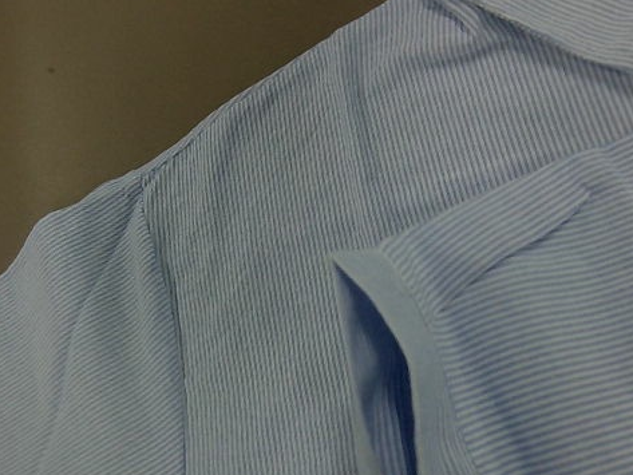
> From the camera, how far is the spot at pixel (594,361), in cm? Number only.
24.4
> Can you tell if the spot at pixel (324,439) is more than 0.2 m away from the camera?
yes
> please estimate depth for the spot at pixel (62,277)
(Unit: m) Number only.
0.342
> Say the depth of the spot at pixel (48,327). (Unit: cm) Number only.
33.7
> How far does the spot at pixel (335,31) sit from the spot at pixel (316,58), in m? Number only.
0.016
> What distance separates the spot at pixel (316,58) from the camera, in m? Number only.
0.313
